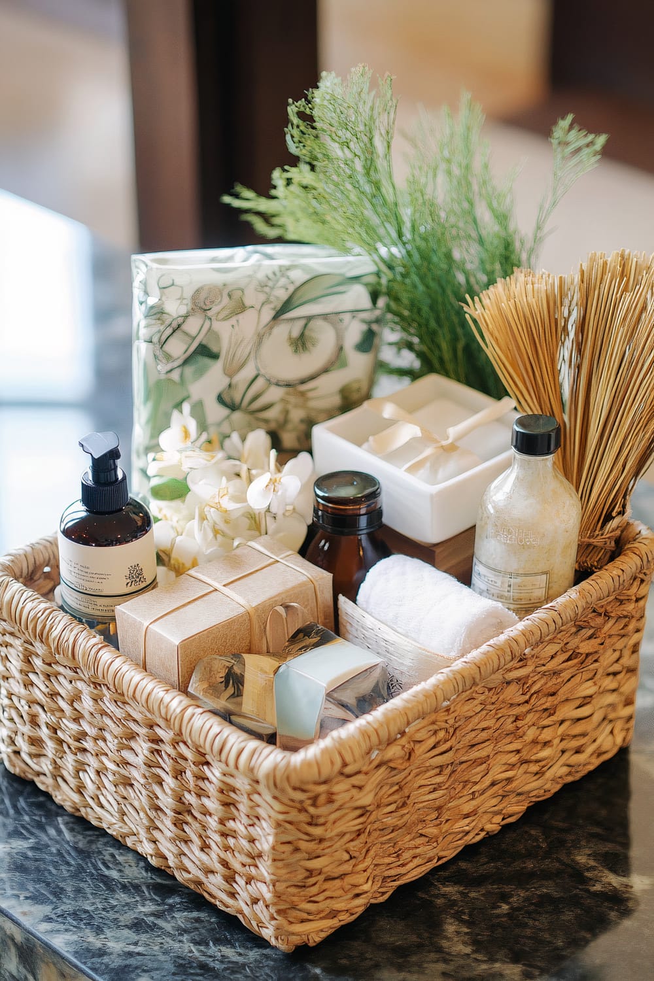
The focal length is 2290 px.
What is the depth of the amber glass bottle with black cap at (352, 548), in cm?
167.8
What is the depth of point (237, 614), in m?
1.584
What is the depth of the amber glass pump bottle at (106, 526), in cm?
160.6
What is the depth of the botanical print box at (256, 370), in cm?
182.0
